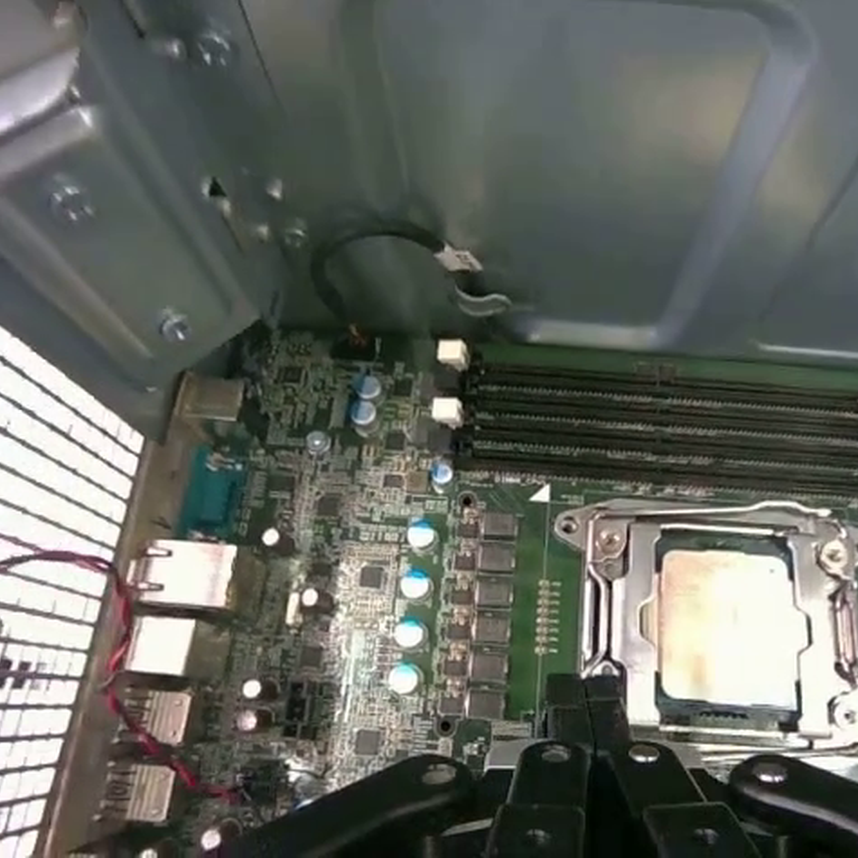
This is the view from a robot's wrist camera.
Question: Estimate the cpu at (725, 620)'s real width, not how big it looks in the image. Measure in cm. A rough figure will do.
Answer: 5

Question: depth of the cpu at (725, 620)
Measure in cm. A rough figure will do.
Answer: 21

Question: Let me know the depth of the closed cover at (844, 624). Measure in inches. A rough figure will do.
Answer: 8

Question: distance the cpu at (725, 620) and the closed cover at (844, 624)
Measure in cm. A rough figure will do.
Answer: 4

